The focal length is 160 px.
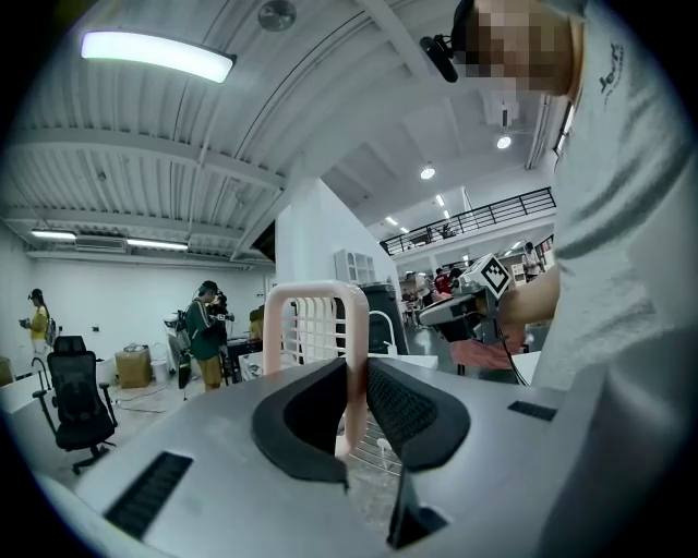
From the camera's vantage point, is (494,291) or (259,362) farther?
(259,362)

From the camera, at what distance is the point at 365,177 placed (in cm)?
634.9

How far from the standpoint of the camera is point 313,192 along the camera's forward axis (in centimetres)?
164.2

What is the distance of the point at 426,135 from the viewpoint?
14.453 ft

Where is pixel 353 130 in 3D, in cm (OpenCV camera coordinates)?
(1.6, -129.1, 116.1)

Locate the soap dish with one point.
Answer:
(319, 296)

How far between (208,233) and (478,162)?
29.149 feet

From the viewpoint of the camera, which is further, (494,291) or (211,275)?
(211,275)

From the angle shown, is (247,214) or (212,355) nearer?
(212,355)

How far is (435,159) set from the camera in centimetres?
550.1

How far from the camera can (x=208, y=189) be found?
1.67m

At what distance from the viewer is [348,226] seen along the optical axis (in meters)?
3.64

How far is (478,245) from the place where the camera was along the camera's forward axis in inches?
219.83

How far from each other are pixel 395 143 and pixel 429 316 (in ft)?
22.25

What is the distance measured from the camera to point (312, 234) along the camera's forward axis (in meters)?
1.51

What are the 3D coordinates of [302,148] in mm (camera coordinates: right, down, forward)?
(-566, -1479, 1571)

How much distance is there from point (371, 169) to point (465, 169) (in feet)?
12.90

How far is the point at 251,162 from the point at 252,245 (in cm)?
209.1
